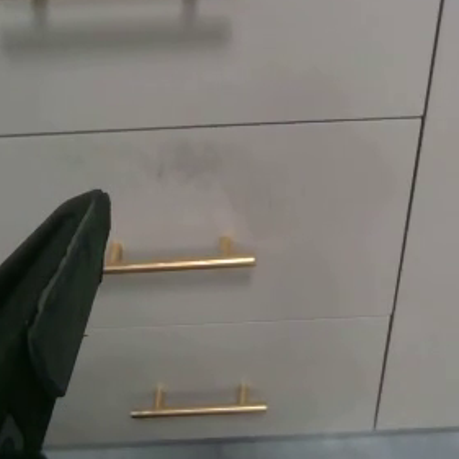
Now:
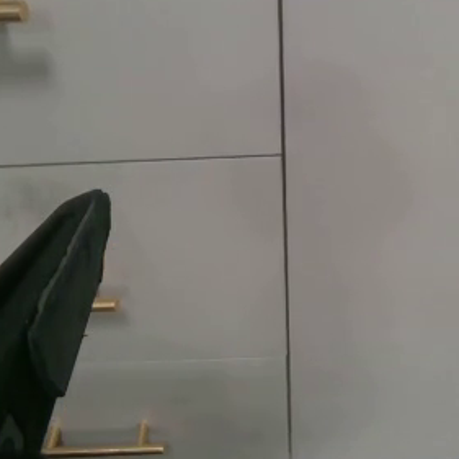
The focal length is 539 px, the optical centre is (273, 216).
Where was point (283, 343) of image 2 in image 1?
[388, 303]
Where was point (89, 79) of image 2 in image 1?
[261, 43]
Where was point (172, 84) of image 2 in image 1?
[336, 46]
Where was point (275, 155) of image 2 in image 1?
[416, 118]
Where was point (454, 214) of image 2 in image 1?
out of view
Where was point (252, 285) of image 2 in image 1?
[370, 244]
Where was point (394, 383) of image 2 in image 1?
out of view
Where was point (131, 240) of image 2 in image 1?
[267, 201]
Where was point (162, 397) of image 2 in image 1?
[264, 360]
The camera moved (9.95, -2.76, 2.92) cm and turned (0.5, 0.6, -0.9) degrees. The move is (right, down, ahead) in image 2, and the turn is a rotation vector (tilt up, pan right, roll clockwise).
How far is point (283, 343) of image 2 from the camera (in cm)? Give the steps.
In image 1: (388, 303)
Lens distortion: small
Corrected for the turn = (388, 303) rotated by (-0.5, -0.6, 0.9) degrees = (381, 309)
Parallax in x = 381 - 283 = 98 px
Pixels from centre = 381 - 273 = 108 px
Depth = (focal length × move right - pixels from centre × move ahead) / parallax = (539 × 9.95 - 108 × 2.92) / 98 = (5363.05 - 315.36) / 98 = 5047.69 / 98 = 51.5 cm
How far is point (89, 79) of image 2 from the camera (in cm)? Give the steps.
In image 1: (261, 43)
Lens distortion: small
Corrected for the turn = (261, 43) rotated by (-0.5, -0.6, 0.9) degrees = (258, 48)
Parallax in x = 258 - 89 = 169 px
Pixels from centre = 258 - 273 = -15 px
Depth = (focal length × move right - pixels from centre × move ahead) / parallax = (539 × 9.95 - (-15) × 2.92) / 169 = (5363.05 - (-43.8)) / 169 = 5406.85 / 169 = 32.0 cm
